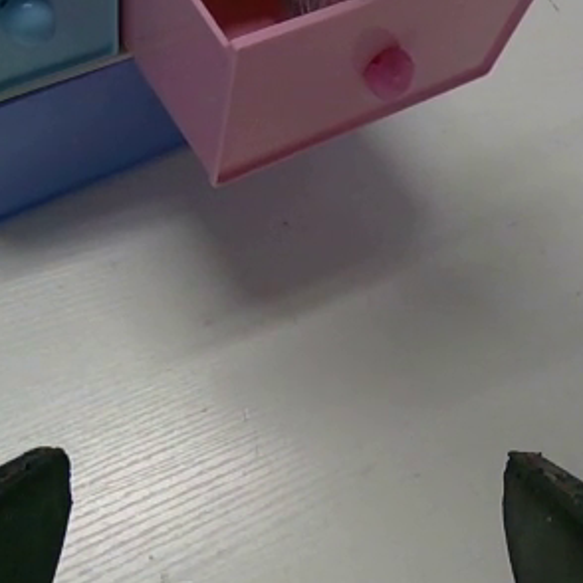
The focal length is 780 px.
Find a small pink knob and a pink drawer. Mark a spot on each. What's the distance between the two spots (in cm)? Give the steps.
Small pink knob: at (389, 74), depth: about 29.7 cm
Pink drawer: at (256, 86), depth: about 26.3 cm
Difference across the image: about 5.1 cm
Depth difference = 29.7 - 26.3 = 3.4 cm
Total distance = sqrt(difference across the image^2 + depth difference^2) = sqrt(5.1^2 + 3.4^2) = 6.1 cm
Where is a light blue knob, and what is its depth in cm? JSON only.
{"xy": [28, 16], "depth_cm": 26.8}
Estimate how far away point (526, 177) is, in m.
0.451
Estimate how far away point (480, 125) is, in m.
0.458
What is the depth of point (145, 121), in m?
0.374
